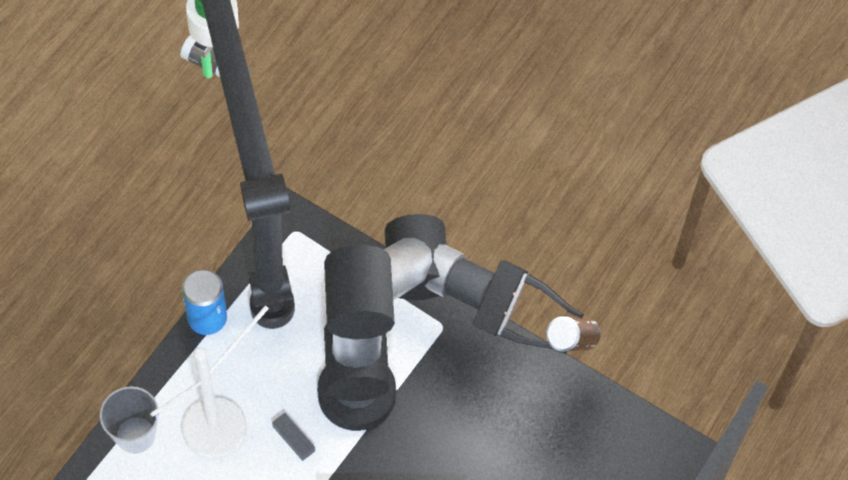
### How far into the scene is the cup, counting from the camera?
9.9 ft from the camera.

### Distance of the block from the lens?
Close to 10.3 ft.

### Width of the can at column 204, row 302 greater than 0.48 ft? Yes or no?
no

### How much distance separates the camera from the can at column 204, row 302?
Somewhere near 10.2 ft.

